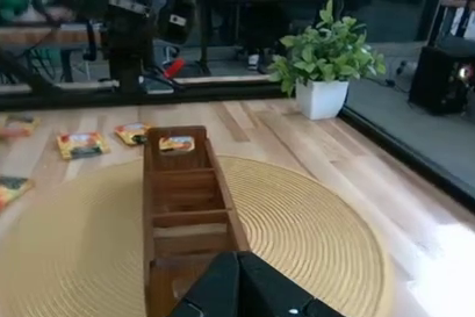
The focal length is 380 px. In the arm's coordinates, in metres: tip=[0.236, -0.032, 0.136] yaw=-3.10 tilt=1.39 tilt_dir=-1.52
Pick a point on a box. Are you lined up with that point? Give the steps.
Box: at (185, 199)
Where the gripper would land if lowered straight down: below the image
Gap right in the image ≈ -0.040 m
Gap up in the image ≈ 0.256 m
Image right, in the arm's axes = (cos(yaw), sin(yaw)) = (cos(-3.10), sin(-3.10)) = (-0.999, -0.042)
Image up, in the arm's axes = (-sin(yaw), cos(yaw)) = (0.042, -0.999)
Move = gap right × image right + gap up × image up = -0.040 × (-0.999, -0.042) + 0.256 × (0.042, -0.999) = (0.051, -0.254) m
Target = tip + move = (0.236, -0.032) + (0.051, -0.254) = (0.287, -0.286) m
Length of the move = √(0.051² + (-0.254)²) = 0.259 m
Lined up (within 0.02 m)? 0.259 ≥ 0.02, so no
